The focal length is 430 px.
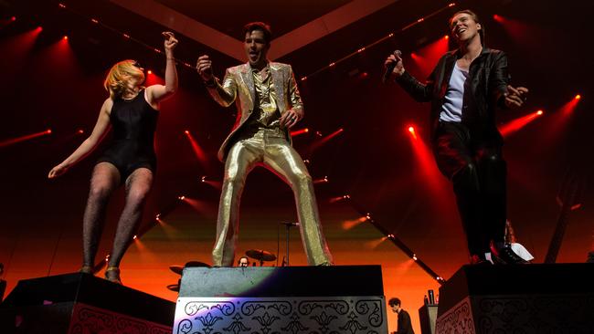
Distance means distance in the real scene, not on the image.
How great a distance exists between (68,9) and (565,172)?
1011cm

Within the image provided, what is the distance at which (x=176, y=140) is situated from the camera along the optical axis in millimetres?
9805

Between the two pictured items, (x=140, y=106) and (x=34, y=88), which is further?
(x=34, y=88)

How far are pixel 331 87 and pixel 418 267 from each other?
4588 millimetres

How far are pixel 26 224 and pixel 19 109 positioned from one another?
2253 mm

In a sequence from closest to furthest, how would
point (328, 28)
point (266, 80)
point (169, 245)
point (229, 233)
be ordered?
point (229, 233) → point (266, 80) → point (328, 28) → point (169, 245)

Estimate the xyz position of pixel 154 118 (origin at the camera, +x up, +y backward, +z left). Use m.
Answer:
(0.41, -3.60, 1.20)

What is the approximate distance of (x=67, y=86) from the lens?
27.8ft

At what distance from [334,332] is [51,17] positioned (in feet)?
26.0

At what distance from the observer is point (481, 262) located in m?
2.56

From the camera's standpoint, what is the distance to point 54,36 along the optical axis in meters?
8.03

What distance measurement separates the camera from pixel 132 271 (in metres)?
9.36

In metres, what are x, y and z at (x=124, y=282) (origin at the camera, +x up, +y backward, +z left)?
(-2.52, -9.29, 3.75)

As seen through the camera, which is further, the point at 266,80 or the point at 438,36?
the point at 438,36

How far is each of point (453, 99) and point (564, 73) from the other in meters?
7.06

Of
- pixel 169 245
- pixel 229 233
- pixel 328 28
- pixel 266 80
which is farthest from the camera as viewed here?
pixel 169 245

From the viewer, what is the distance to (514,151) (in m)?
9.33

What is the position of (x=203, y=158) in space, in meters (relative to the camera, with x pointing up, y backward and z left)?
(0.21, -10.08, 2.21)

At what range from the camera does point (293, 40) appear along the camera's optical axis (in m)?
8.38

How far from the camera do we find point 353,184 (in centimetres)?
1017

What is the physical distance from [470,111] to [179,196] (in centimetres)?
811

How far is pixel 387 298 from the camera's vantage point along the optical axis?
987cm
